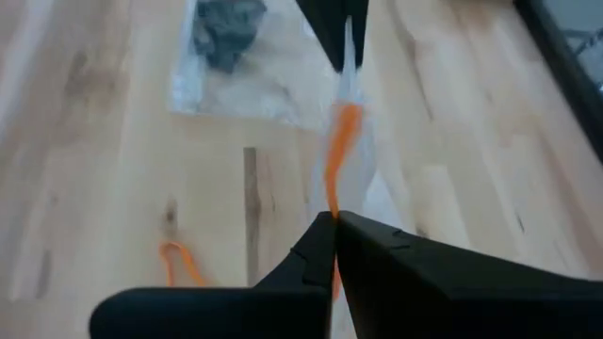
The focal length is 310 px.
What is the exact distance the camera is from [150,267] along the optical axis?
0.19 meters

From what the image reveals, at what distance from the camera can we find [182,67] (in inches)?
10.20

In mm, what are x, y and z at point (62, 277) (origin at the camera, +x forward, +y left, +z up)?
(180, 144, -63)

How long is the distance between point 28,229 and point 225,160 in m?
0.13

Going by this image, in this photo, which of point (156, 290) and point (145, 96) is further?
point (145, 96)

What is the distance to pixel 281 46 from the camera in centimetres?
29.1

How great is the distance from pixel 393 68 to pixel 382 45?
0.03m

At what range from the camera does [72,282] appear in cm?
18.0

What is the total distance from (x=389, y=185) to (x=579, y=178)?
0.21 m

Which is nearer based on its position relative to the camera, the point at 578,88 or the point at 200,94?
the point at 200,94

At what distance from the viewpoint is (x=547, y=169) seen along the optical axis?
11.55 inches

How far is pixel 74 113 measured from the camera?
0.22 m

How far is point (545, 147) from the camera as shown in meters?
0.30

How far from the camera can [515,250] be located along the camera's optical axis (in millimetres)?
248

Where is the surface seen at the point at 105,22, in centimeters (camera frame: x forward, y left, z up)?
(26.4, 17.3, 13.1)

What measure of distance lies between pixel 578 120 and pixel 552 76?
62 millimetres

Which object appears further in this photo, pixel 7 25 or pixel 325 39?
pixel 7 25
